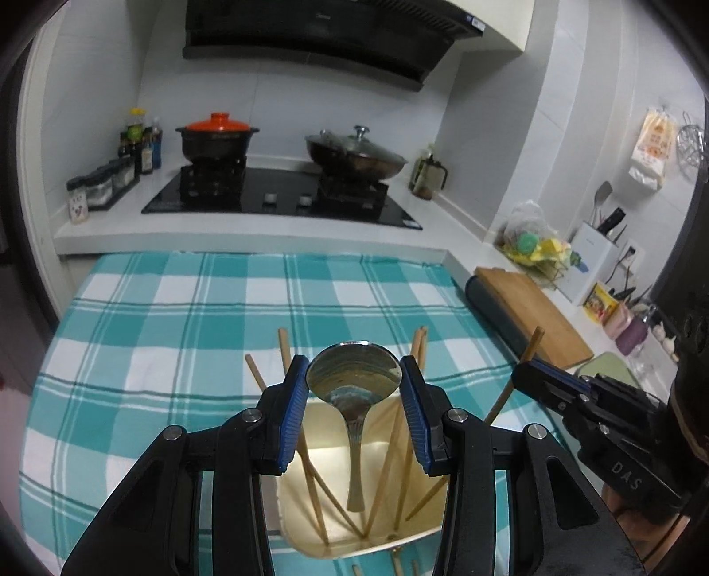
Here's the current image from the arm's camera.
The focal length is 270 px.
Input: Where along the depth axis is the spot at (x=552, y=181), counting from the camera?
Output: 69.9 centimeters
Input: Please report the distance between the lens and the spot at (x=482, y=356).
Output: 47.7 centimeters
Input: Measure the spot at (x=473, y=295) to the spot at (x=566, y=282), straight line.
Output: 43.7 centimeters
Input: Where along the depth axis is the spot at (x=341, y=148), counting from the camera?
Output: 56.2 centimeters
